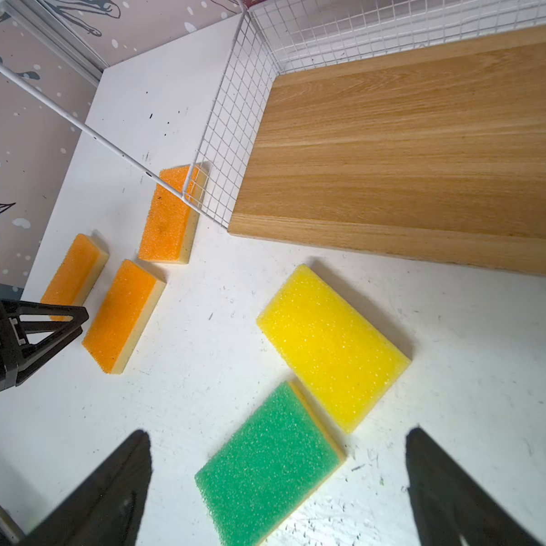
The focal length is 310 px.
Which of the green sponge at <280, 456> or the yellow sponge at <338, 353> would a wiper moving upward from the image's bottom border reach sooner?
The green sponge.
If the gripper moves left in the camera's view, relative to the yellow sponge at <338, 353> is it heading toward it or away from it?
Away from it.
